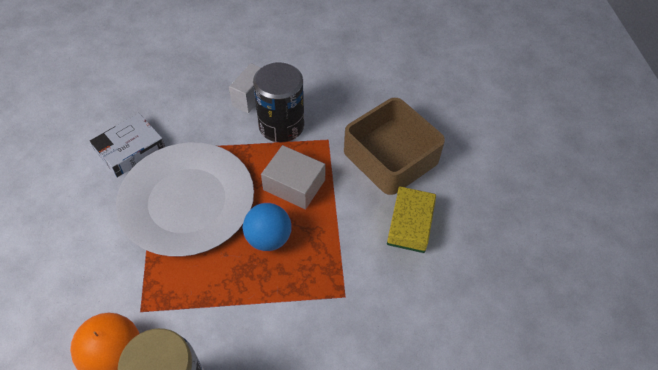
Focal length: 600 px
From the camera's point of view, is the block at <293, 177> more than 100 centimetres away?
no
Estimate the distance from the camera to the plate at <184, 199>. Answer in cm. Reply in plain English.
It's 88.1 centimetres away.
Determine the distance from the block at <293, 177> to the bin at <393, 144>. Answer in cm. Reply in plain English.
18.5 centimetres
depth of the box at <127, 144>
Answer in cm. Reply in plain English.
Somewhere near 90.8 centimetres.
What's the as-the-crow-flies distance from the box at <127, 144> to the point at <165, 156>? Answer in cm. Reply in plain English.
That's roughly 6.0 centimetres.
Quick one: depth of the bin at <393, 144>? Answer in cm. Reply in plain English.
Estimated at 94.8 centimetres.
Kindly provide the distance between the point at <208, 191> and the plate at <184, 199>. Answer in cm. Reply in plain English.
roughly 3.6 centimetres
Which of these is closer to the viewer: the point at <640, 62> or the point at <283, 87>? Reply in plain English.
Going with the point at <283, 87>.
